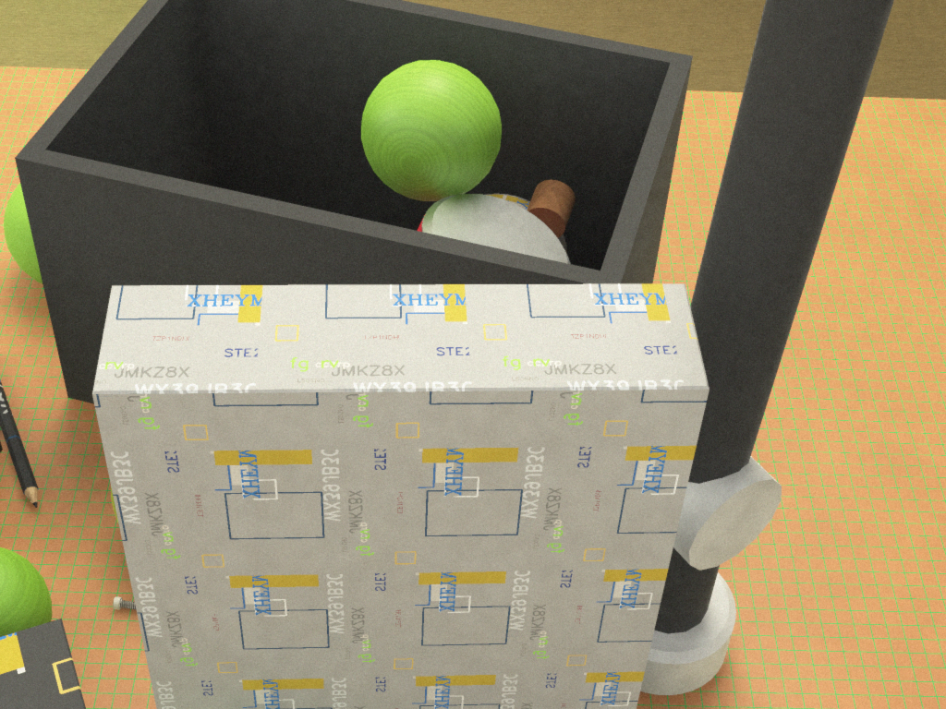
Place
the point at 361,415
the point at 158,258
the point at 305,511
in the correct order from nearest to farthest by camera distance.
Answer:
the point at 361,415
the point at 305,511
the point at 158,258

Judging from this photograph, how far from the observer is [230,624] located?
57.0 centimetres

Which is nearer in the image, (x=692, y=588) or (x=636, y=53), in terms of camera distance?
(x=692, y=588)

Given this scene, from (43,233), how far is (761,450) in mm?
406

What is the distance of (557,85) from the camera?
2.704 feet

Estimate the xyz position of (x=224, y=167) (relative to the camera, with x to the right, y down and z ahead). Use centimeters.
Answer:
(-16.0, -12.0, 93.7)

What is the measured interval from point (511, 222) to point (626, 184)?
107 mm

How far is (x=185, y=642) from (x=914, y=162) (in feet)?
2.17

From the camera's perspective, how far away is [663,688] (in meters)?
0.70

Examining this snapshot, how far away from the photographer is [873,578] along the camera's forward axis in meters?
0.77

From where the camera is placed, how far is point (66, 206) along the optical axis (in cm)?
72.4

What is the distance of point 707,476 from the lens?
2.012ft

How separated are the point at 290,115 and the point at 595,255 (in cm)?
20.5

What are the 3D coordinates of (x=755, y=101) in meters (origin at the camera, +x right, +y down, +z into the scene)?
(0.096, -0.086, 0.498)

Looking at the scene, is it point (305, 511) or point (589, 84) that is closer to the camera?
point (305, 511)

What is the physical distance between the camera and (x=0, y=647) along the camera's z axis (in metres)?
0.64

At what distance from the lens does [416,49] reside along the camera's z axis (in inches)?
32.83
